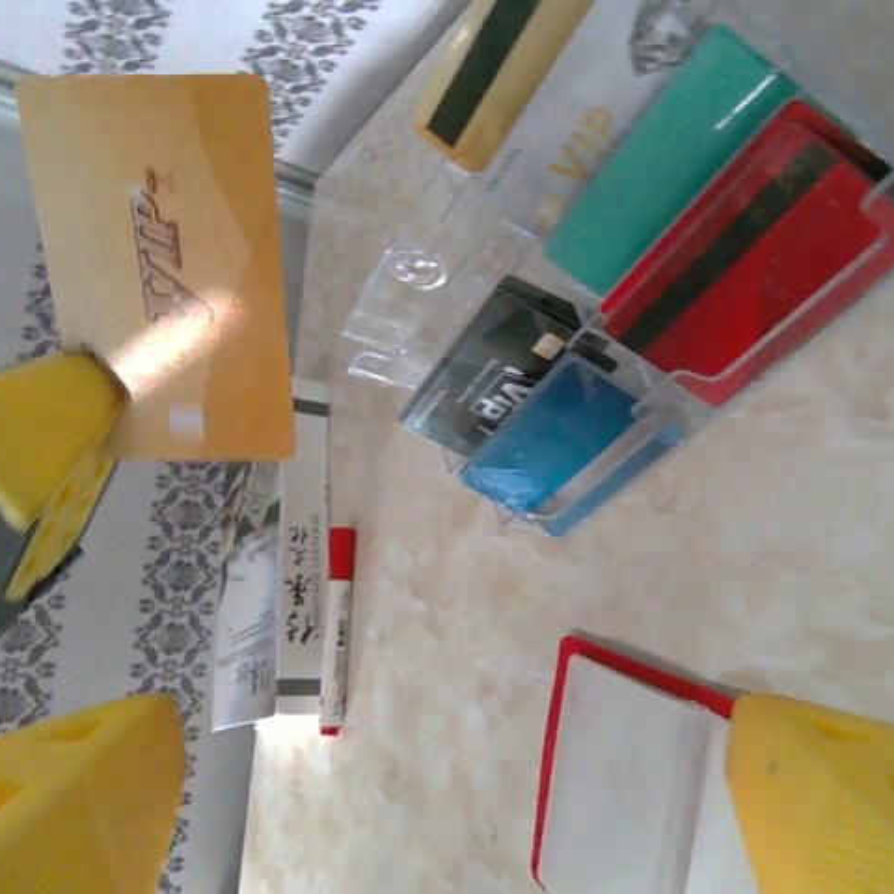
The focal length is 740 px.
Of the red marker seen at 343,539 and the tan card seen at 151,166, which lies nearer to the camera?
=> the tan card
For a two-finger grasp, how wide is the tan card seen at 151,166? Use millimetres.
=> approx. 53 mm
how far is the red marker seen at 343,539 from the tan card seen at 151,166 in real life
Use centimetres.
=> approx. 39.3 cm
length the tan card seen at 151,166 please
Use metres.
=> approx. 0.085 m
